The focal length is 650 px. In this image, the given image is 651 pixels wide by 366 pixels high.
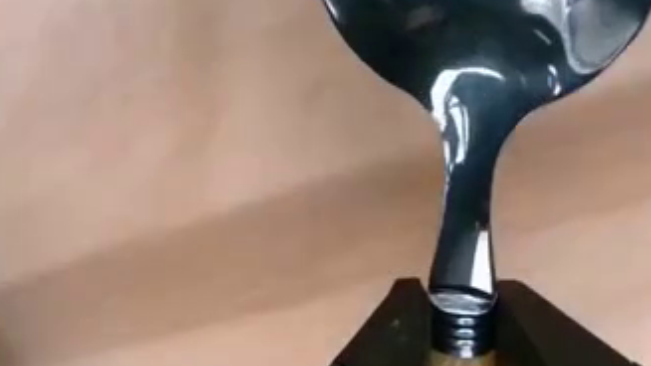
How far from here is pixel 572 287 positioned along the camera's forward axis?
0.458ft

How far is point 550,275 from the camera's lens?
139mm

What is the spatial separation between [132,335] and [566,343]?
0.110 meters

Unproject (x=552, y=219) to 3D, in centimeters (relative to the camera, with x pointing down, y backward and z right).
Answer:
(0.8, -13.3, 4.8)

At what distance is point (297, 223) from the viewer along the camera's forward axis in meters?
0.138

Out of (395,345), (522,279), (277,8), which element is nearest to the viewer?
(395,345)

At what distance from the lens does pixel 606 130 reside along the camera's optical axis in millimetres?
123

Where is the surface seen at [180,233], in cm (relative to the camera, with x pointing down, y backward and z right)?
(1.1, -14.1, -3.1)

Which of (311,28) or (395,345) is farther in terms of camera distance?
(311,28)

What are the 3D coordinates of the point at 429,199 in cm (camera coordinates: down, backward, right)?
(0.4, -13.3, 2.2)

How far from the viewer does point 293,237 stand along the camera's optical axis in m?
0.139

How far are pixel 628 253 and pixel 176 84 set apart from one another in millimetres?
100

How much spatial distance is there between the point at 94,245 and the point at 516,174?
3.58 inches

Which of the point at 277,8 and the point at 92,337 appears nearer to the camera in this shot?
the point at 277,8

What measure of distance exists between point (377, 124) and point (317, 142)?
0.041 feet

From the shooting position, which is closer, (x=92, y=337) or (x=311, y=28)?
(x=311, y=28)

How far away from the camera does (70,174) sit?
137 mm

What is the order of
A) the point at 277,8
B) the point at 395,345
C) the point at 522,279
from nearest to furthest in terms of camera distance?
the point at 395,345
the point at 277,8
the point at 522,279

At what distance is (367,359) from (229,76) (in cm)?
6.9

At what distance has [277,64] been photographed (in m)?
0.123

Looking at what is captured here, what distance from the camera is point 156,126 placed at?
0.428 feet

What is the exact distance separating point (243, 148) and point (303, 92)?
0.67 inches

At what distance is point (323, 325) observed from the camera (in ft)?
0.490
